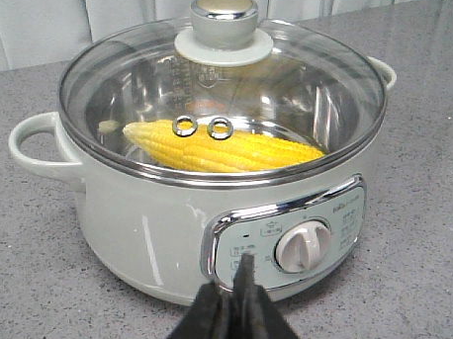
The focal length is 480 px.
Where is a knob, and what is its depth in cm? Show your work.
Position in the image: (303, 245)
Edges: (282, 268), (325, 225)
Span in pixels = √((325 − 282)² + (268 − 225)²) = 61 px
True span ≈ 3.8 cm
Depth = focal length × true span / span in pixels = 480 × 3.8 / 61 = 29.9 cm
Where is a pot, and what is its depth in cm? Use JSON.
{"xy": [171, 229], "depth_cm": 29.9}
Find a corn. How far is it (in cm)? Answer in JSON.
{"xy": [246, 151], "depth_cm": 37.0}
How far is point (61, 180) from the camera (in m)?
0.318
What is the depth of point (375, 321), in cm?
36.8
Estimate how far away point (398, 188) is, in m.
0.488
